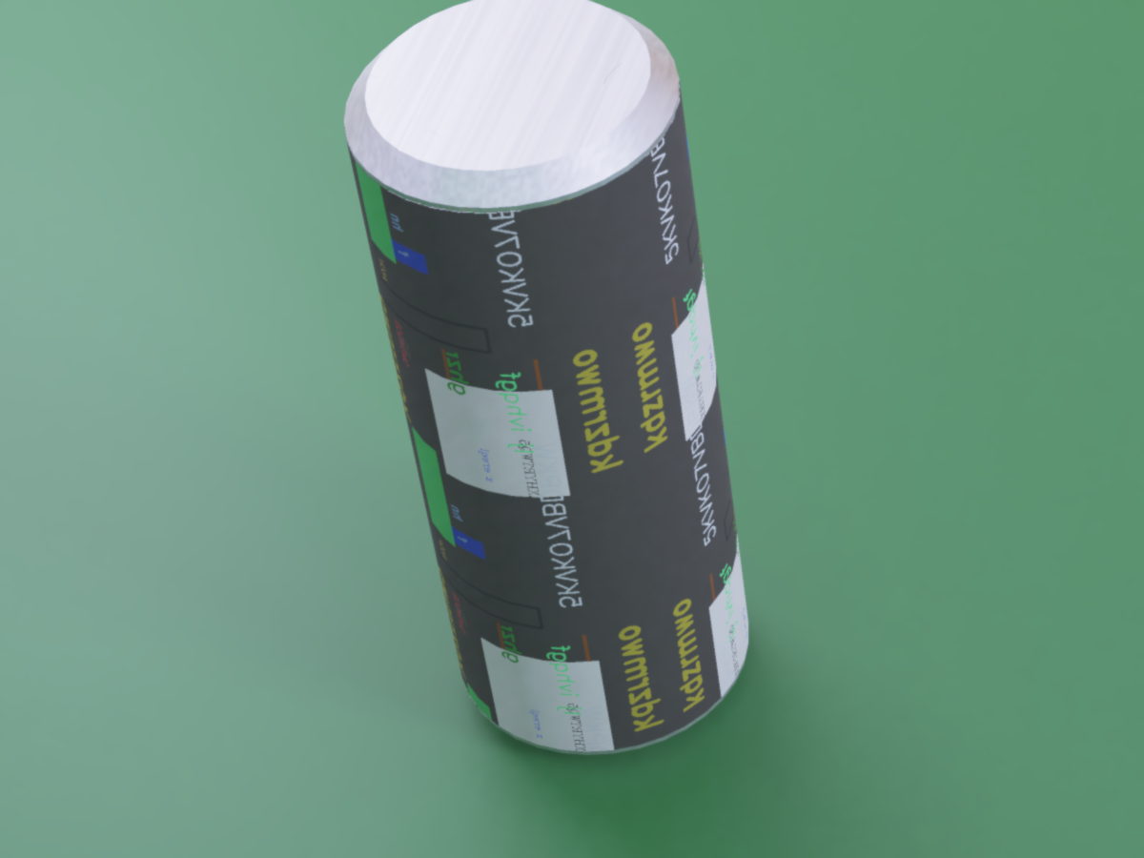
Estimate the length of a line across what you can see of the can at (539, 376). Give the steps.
Real size ≈ 5.2 cm
Endpoints: (401, 394), (713, 355)
Size in the image = √((713 − 401)² + (394 − 355)²) = 314 px
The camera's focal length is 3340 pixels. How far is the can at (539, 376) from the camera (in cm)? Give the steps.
Depth = focal length × real size / size in the image = 3340 × 5.2 / 314 = 55.3 cm
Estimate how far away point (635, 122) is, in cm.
51.1
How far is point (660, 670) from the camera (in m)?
0.579
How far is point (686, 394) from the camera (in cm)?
54.7
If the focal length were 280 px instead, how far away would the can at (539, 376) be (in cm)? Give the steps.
Depth = focal length × real size / size in the image = 280 × 5.2 / 314 = 4.6 cm
